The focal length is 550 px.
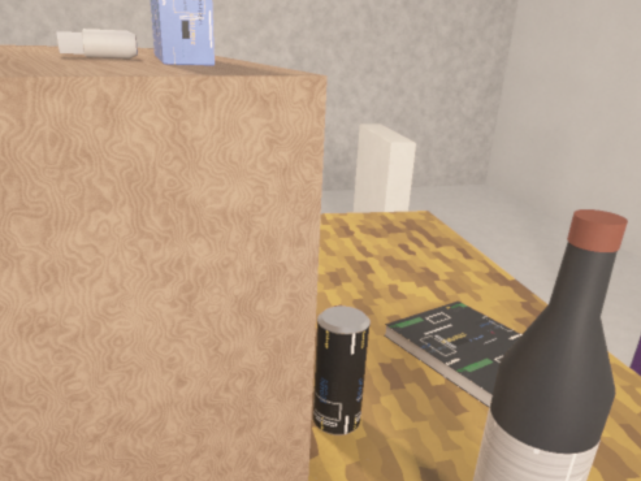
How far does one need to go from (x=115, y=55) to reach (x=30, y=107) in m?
0.16

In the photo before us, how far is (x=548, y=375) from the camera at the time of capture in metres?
0.34

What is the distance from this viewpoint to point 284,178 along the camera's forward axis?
0.39 m

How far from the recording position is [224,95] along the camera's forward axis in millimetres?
348

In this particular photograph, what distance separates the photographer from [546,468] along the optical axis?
1.171 feet

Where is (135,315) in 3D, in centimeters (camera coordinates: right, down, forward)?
(-12.3, 5.0, 36.1)

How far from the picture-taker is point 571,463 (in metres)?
0.35

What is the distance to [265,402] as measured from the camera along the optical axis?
447mm

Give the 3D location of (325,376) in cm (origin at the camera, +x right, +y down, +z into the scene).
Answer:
(0.5, 13.9, 55.0)

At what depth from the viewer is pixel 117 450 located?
0.39 metres

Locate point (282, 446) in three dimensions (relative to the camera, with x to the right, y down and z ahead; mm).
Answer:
(-34, 184, 475)

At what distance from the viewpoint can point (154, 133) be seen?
1.090ft

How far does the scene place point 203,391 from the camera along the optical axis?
0.41 m
